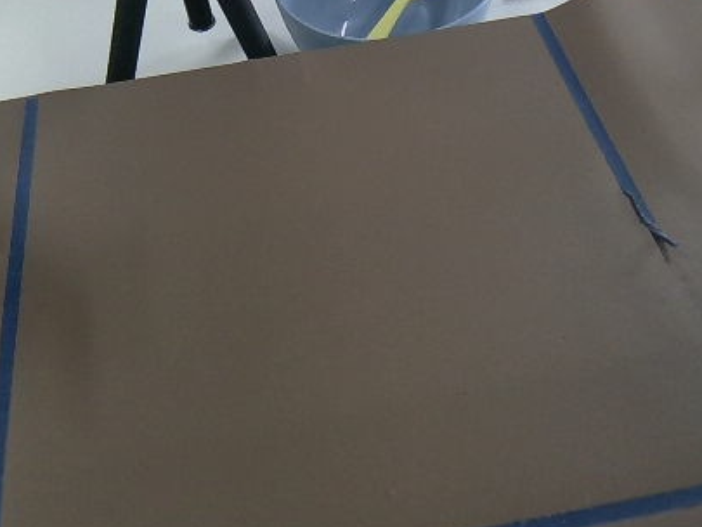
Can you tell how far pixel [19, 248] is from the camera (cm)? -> Roughly 52.9 cm.
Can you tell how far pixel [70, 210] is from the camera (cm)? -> Roughly 54.7 cm.
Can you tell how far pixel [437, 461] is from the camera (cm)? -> Roughly 42.1 cm.
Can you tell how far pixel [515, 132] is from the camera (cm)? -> Roughly 56.5 cm.
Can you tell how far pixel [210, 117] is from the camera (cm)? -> Roughly 59.4 cm.
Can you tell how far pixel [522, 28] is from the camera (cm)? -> Roughly 63.2 cm.
